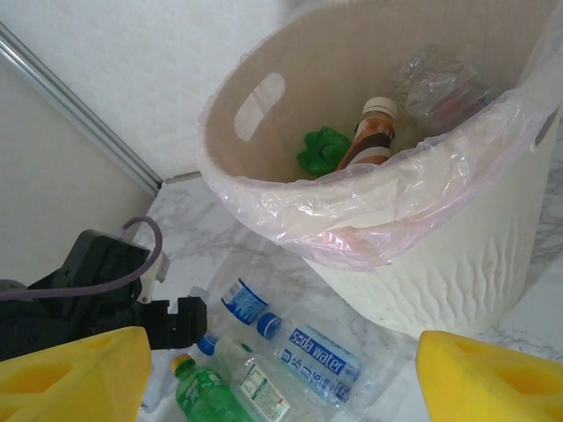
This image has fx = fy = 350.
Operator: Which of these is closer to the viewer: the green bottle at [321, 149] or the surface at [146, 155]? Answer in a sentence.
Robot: It's the green bottle at [321, 149].
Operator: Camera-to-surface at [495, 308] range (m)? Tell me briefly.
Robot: Estimated at 0.330 metres.
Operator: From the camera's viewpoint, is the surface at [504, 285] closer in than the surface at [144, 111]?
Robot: yep
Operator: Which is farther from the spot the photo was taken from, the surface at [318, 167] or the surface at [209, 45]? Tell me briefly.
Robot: Looks like the surface at [209, 45].
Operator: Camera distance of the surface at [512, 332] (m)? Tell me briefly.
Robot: Around 0.355 metres.
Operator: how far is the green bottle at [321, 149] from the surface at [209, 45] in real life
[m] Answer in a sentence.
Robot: My estimate is 0.348 metres.
